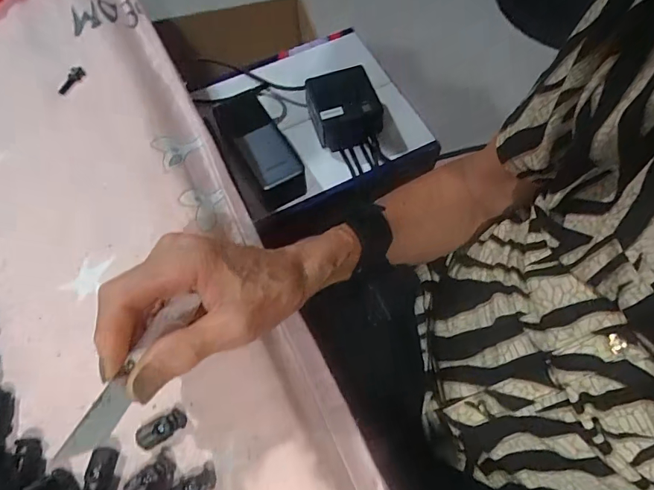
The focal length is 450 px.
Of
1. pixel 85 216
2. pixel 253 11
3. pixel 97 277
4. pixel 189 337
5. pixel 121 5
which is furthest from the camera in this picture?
pixel 253 11

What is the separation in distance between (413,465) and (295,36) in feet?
3.031

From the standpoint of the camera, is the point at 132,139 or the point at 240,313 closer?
the point at 240,313

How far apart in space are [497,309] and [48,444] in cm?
32.0

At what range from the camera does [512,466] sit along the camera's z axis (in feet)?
1.161

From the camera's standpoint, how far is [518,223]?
389mm

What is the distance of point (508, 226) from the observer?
0.391 meters

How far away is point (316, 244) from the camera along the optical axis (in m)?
0.305

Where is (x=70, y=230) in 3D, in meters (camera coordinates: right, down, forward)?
(-0.195, -0.011, 0.339)

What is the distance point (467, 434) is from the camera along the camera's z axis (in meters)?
0.374

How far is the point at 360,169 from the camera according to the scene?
0.536 meters

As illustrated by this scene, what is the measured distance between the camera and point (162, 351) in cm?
22.1

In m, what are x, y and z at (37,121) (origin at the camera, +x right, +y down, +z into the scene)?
(-0.241, -0.103, 0.372)

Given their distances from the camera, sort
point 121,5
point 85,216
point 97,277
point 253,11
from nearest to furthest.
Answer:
point 97,277, point 85,216, point 121,5, point 253,11

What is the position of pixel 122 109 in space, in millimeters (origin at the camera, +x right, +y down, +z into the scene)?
(-169, -112, 369)

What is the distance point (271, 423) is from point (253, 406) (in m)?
0.015

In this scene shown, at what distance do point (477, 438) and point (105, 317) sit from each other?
0.304 meters

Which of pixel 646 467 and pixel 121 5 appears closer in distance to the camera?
pixel 646 467

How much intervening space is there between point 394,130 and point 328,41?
0.176m

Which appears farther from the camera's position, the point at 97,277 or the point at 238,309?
the point at 97,277

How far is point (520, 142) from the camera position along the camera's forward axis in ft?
1.097

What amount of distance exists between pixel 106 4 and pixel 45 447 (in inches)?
14.65

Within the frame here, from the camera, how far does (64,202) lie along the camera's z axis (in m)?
0.353
